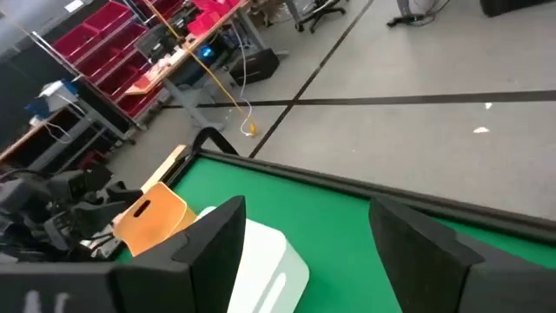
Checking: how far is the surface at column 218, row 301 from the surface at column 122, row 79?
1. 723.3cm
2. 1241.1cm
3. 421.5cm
3. 421.5cm
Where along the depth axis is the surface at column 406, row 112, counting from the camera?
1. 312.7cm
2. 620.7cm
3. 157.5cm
3. 157.5cm
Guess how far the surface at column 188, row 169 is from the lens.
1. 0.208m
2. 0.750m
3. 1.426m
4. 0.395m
2. 0.750m
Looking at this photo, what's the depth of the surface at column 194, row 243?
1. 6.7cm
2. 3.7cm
1. 6.7cm
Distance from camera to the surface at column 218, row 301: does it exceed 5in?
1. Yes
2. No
2. No
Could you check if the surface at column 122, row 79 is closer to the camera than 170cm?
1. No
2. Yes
1. No
